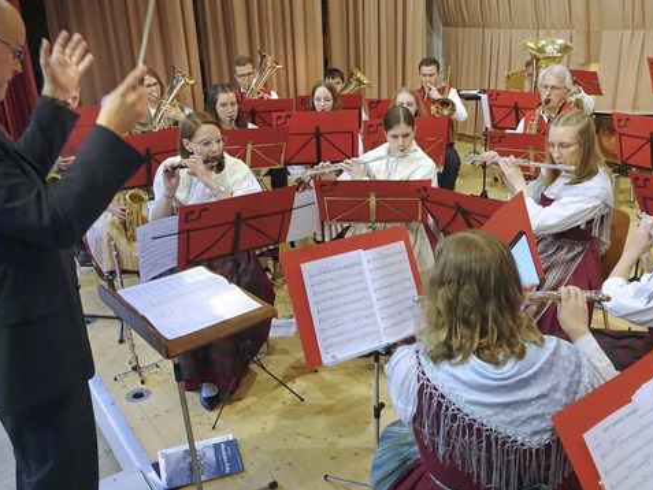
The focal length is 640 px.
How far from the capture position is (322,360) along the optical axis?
2.12 m

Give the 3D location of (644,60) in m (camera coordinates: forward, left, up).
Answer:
(8.07, -4.11, 2.38)

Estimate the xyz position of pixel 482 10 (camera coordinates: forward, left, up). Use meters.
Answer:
(10.00, -2.46, 3.69)

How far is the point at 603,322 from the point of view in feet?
13.1

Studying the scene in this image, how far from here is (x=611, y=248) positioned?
331 cm

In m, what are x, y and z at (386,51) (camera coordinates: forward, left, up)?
(9.92, -0.94, 3.00)

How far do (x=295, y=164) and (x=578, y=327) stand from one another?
338 cm

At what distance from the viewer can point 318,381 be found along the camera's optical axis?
3.64m

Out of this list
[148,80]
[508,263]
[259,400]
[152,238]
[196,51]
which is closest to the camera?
[508,263]

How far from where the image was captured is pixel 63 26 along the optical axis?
7.81 metres

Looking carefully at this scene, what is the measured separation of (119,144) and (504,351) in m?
1.06

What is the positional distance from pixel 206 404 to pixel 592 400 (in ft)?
8.54

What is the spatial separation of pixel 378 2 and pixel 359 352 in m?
8.53

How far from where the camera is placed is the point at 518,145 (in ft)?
15.0

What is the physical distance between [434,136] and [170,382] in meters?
2.67

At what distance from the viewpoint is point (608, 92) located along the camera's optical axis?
28.1ft

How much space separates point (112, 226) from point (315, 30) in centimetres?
598

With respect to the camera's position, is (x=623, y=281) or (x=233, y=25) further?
(x=233, y=25)

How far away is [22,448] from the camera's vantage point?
1.94 metres

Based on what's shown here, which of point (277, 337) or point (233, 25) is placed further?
point (233, 25)

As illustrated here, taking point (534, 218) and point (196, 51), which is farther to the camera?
point (196, 51)

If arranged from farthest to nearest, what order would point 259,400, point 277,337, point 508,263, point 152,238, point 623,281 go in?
1. point 277,337
2. point 259,400
3. point 152,238
4. point 623,281
5. point 508,263

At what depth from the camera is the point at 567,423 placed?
3.78 ft
